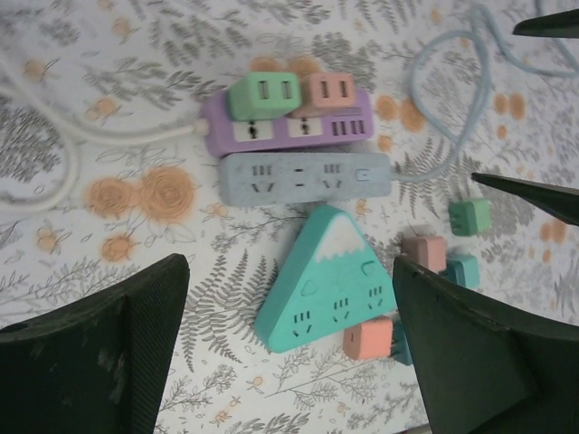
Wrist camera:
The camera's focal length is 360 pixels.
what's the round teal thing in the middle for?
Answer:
it's triangular, not round
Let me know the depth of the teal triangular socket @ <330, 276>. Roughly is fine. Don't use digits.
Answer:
three hundred fourteen millimetres
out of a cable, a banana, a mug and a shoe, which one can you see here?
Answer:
cable
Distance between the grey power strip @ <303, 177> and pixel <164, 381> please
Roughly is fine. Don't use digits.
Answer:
two hundred twenty millimetres
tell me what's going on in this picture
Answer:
several pastel-coloured blocks and strips are laid out on a surface with a floral pattern, with cables running in from the sides. some small cubes sit on one of the strips and others are scattered to the right. dark gripper parts poke in at the edges.
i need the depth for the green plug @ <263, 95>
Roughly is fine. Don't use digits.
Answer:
two hundred forty-two millimetres
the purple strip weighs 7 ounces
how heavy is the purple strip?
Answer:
7 ounces
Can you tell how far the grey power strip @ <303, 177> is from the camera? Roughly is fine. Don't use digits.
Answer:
three hundred thirteen millimetres
